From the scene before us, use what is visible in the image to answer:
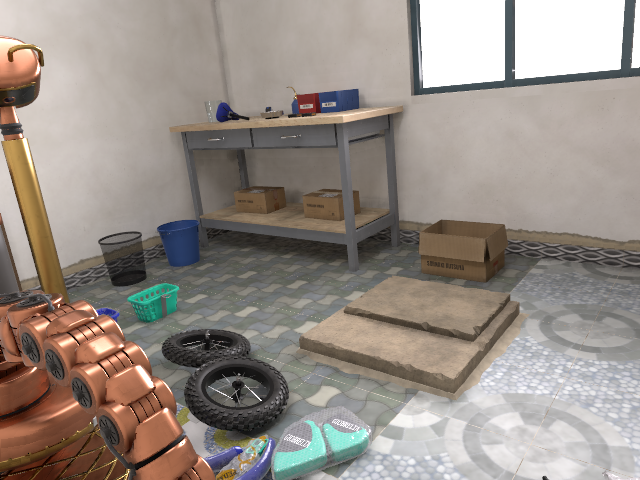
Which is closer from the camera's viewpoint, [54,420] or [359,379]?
[54,420]

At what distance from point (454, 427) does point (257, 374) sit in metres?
0.71

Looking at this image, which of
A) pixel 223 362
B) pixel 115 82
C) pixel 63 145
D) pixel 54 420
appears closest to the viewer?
pixel 54 420

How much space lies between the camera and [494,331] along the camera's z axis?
2.00 m

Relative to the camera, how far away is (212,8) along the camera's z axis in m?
3.86

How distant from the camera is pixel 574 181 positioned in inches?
105.69

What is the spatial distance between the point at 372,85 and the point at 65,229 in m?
2.12

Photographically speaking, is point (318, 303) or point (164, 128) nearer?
point (318, 303)

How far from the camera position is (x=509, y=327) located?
6.974 feet

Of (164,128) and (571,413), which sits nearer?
(571,413)

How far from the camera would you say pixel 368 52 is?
320.4 centimetres

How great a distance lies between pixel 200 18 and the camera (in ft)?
12.41

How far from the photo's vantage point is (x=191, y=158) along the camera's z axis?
3644 mm

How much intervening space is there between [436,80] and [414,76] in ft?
0.44

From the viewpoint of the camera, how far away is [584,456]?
140.5 centimetres

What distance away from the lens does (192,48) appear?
3753 millimetres

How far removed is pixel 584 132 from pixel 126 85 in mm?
2781

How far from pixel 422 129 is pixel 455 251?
0.87m

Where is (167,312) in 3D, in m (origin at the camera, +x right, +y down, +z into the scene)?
(-0.793, 0.377, 2.648)

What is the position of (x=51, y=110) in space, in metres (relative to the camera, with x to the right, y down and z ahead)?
(-1.589, -0.766, 3.015)

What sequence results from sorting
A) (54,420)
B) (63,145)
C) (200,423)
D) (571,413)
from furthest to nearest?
(63,145)
(200,423)
(571,413)
(54,420)

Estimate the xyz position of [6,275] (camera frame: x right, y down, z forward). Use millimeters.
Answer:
(-740, 84, 1203)

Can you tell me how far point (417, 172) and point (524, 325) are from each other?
1.36 m
